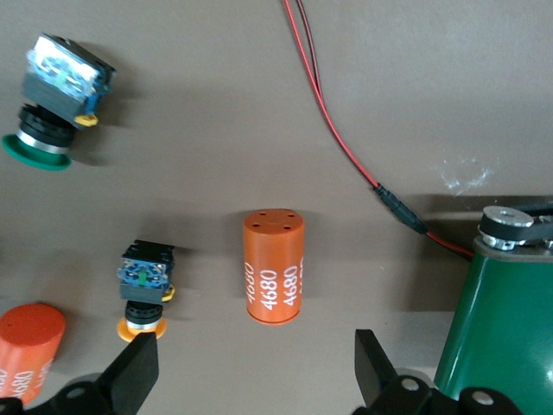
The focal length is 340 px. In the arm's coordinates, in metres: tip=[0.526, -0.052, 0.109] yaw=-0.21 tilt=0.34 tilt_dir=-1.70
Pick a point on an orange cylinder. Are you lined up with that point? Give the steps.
Orange cylinder: at (276, 269)
Where the gripper would land: (260, 254)
Offset right in the image ≈ 0.011 m
Offset up in the image ≈ -0.011 m
Image right, in the arm's axes = (cos(yaw), sin(yaw)) = (cos(-0.21), sin(-0.21)) = (0.978, -0.208)
Image up, in the arm's axes = (-sin(yaw), cos(yaw)) = (0.208, 0.978)
Move = offset right × image right + offset up × image up = 0.011 × (0.978, -0.208) + (-0.011) × (0.208, 0.978) = (0.008, -0.013) m
Goal = tip + move = (0.526, -0.052) + (0.008, -0.013) = (0.534, -0.065) m
Distance to move = √(0.008² + (-0.013)²) = 0.015 m
Lined up (within 0.02 m)? 0.015 < 0.02, so yes
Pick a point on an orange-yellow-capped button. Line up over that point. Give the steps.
Orange-yellow-capped button: at (145, 285)
Where the gripper would land: (260, 254)
Offset right in the image ≈ -0.091 m
Offset up in the image ≈ -0.032 m
Image right, in the arm's axes = (cos(yaw), sin(yaw)) = (cos(-0.21), sin(-0.21)) = (0.978, -0.208)
Image up, in the arm's axes = (-sin(yaw), cos(yaw)) = (0.208, 0.978)
Move = offset right × image right + offset up × image up = -0.091 × (0.978, -0.208) + (-0.032) × (0.208, 0.978) = (-0.096, -0.012) m
Goal = tip + move = (0.526, -0.052) + (-0.096, -0.012) = (0.430, -0.064) m
Distance to move = √((-0.096)² + (-0.012)²) = 0.097 m
Already lined up (within 0.02 m)? 0.097 ≥ 0.02, so no
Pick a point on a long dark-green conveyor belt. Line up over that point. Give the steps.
Long dark-green conveyor belt: at (502, 328)
Where the gripper would land: (260, 254)
Offset right in the image ≈ 0.171 m
Offset up in the image ≈ -0.053 m
Image right, in the arm's axes = (cos(yaw), sin(yaw)) = (cos(-0.21), sin(-0.21)) = (0.978, -0.208)
Image up, in the arm's axes = (-sin(yaw), cos(yaw)) = (0.208, 0.978)
Move = offset right × image right + offset up × image up = 0.171 × (0.978, -0.208) + (-0.053) × (0.208, 0.978) = (0.156, -0.087) m
Goal = tip + move = (0.526, -0.052) + (0.156, -0.087) = (0.682, -0.139) m
Distance to move = √(0.156² + (-0.087)²) = 0.179 m
Already lined up (within 0.02 m)? 0.179 ≥ 0.02, so no
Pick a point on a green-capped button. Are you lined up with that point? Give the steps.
Green-capped button: at (54, 104)
Where the gripper would land: (260, 254)
Offset right in the image ≈ -0.123 m
Offset up in the image ≈ 0.103 m
Image right, in the arm's axes = (cos(yaw), sin(yaw)) = (cos(-0.21), sin(-0.21)) = (0.978, -0.208)
Image up, in the arm's axes = (-sin(yaw), cos(yaw)) = (0.208, 0.978)
Move = offset right × image right + offset up × image up = -0.123 × (0.978, -0.208) + 0.103 × (0.208, 0.978) = (-0.099, 0.126) m
Goal = tip + move = (0.526, -0.052) + (-0.099, 0.126) = (0.427, 0.074) m
Distance to move = √((-0.099)² + 0.126²) = 0.160 m
Lined up (within 0.02 m)? 0.160 ≥ 0.02, so no
